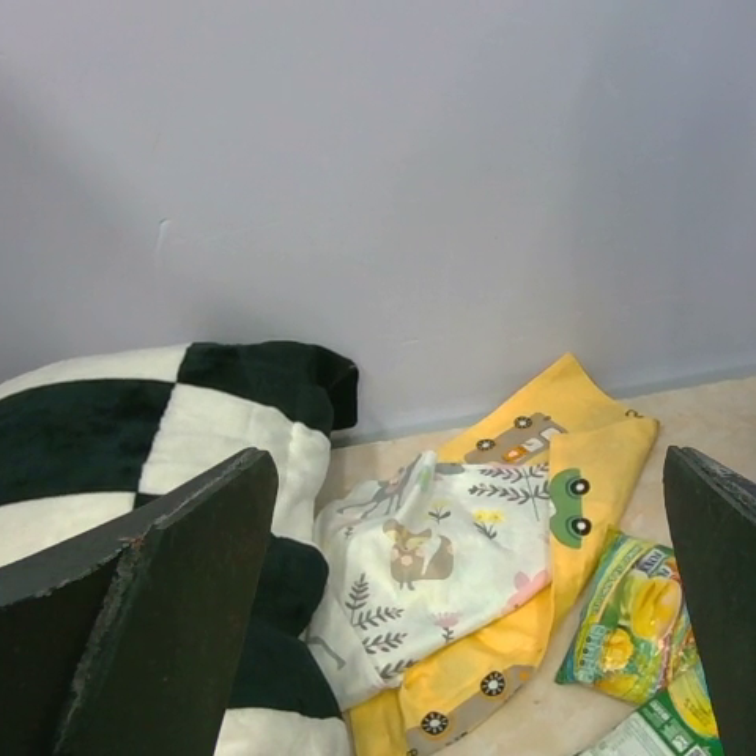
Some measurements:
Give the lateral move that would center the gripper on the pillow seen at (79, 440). 10.2in left
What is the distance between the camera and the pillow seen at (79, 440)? 17.7in
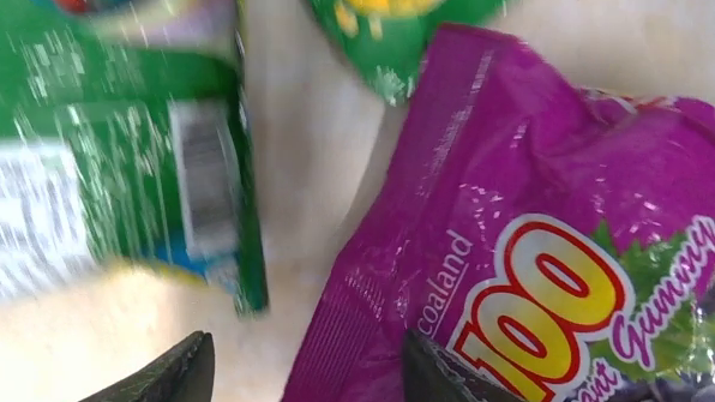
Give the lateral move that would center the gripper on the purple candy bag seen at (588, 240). 2.6in right
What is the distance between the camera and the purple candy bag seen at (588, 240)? 4.8in
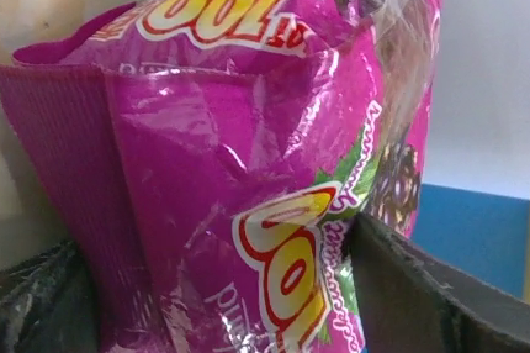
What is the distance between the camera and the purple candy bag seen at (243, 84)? 3.8in
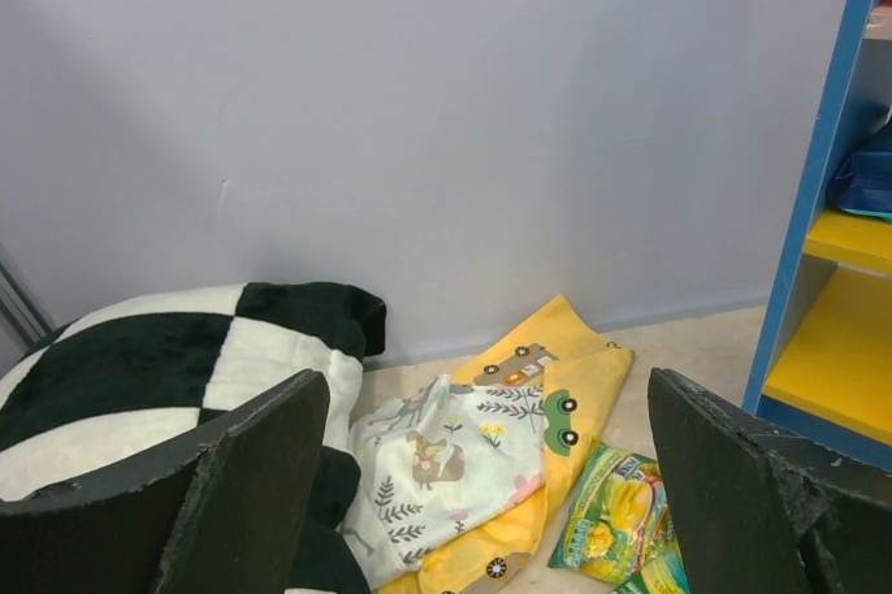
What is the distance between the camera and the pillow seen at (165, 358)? 17.7in
